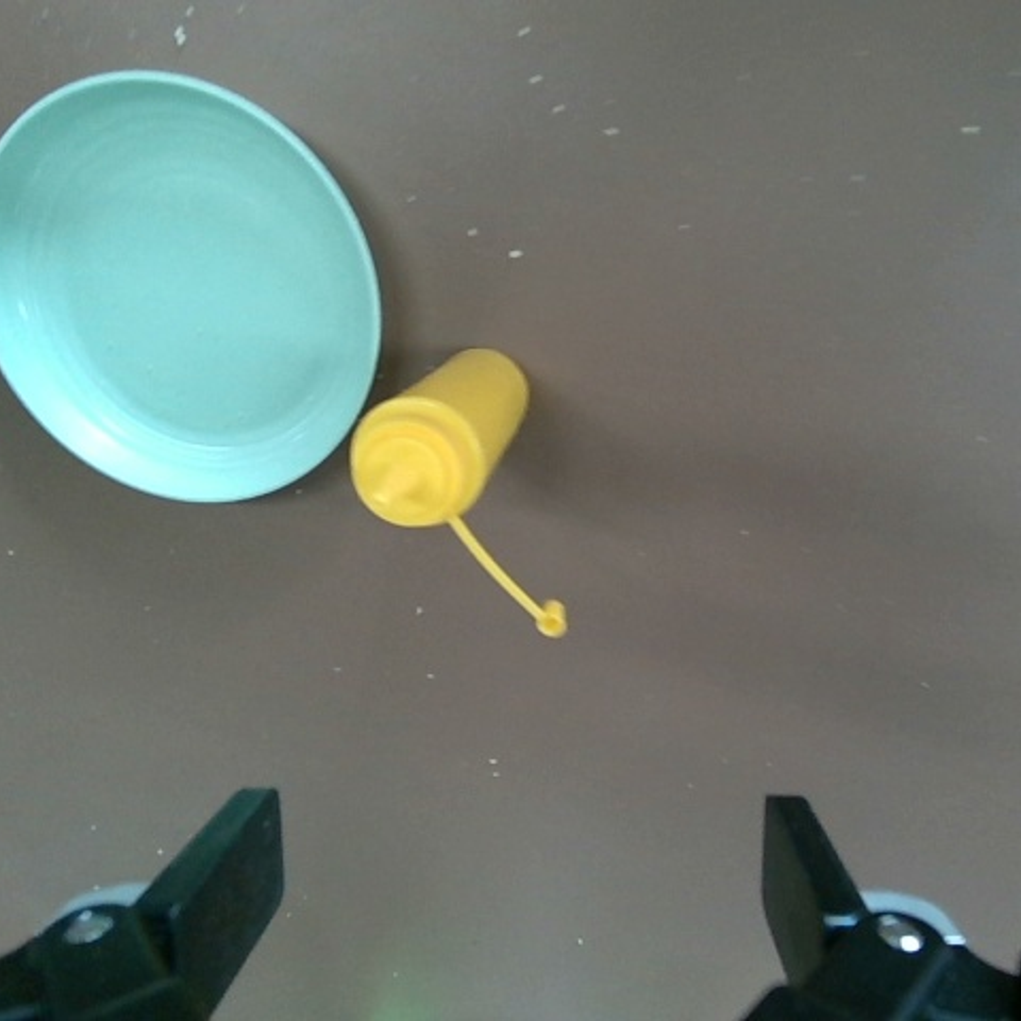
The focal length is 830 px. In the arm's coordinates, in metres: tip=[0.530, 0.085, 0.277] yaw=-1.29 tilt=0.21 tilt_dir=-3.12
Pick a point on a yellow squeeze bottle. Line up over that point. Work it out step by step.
Yellow squeeze bottle: at (430, 445)
Where the gripper would land: (586, 457)
Gap right in the image ≈ -0.046 m
Gap up in the image ≈ 0.043 m
Image right, in the arm's axes = (cos(yaw), sin(yaw)) = (cos(-1.29), sin(-1.29)) = (0.277, -0.961)
Image up, in the arm's axes = (-sin(yaw), cos(yaw)) = (0.961, 0.277)
Move = gap right × image right + gap up × image up = -0.046 × (0.277, -0.961) + 0.043 × (0.961, 0.277) = (0.029, 0.056) m
New position = tip + move = (0.530, 0.085) + (0.029, 0.056) = (0.559, 0.141) m
Length of the move = √(0.029² + 0.056²) = 0.063 m
Already lined up (within 0.02 m)? 0.063 ≥ 0.02, so no
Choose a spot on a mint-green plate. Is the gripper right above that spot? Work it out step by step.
Mint-green plate: at (175, 275)
Where the gripper would land: (586, 457)
Gap right in the image ≈ -0.203 m
Gap up in the image ≈ 0.095 m
Image right, in the arm's axes = (cos(yaw), sin(yaw)) = (cos(-1.29), sin(-1.29)) = (0.277, -0.961)
Image up, in the arm's axes = (-sin(yaw), cos(yaw)) = (0.961, 0.277)
Move = gap right × image right + gap up × image up = -0.203 × (0.277, -0.961) + 0.095 × (0.961, 0.277) = (0.035, 0.221) m
New position = tip + move = (0.530, 0.085) + (0.035, 0.221) = (0.565, 0.306) m
Length of the move = √(0.035² + 0.221²) = 0.224 m
Lined up (within 0.02 m)? 0.224 ≥ 0.02, so no
